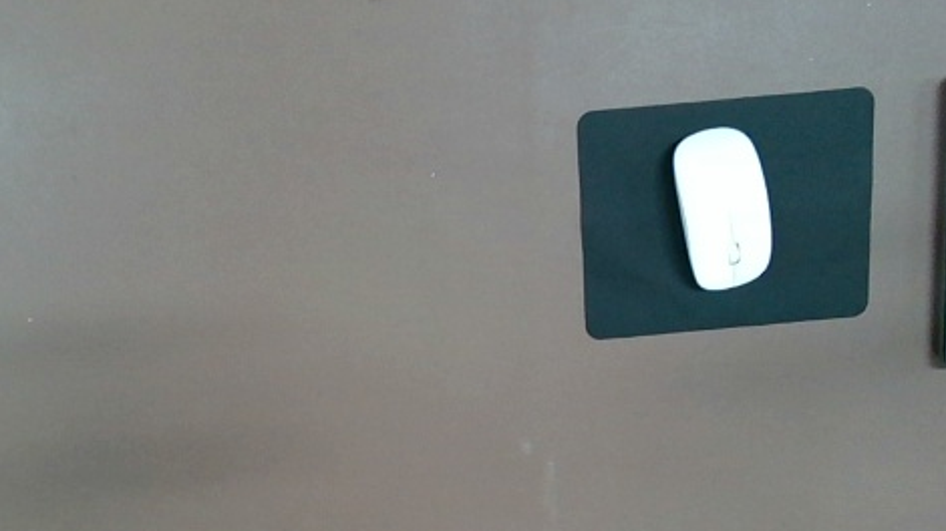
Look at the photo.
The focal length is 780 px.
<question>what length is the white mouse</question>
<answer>11.0 centimeters</answer>
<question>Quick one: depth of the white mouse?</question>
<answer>52.9 centimeters</answer>
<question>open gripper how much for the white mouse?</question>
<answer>6.1 centimeters</answer>
